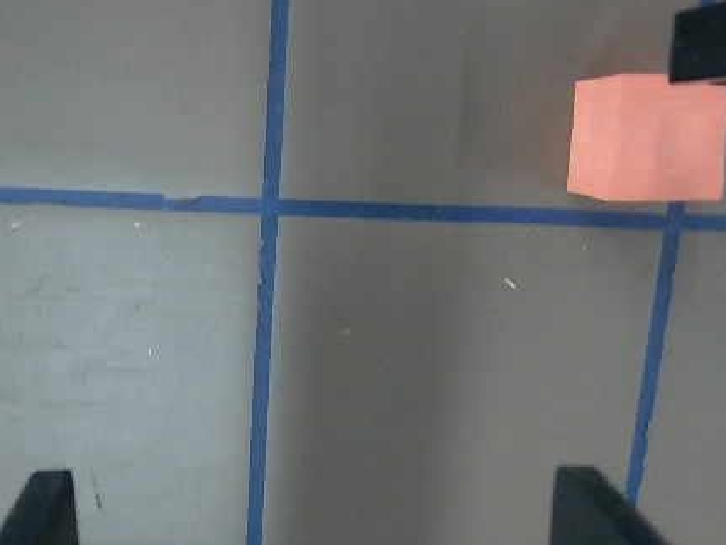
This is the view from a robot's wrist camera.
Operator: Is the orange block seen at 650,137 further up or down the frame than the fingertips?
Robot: The orange block seen at 650,137 is further up in the frame.
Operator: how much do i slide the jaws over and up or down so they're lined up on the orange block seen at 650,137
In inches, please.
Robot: Translate 7.3 inches to the right and 2.5 inches up.
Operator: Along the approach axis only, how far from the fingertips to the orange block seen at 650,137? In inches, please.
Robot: Something like 10.7 inches.
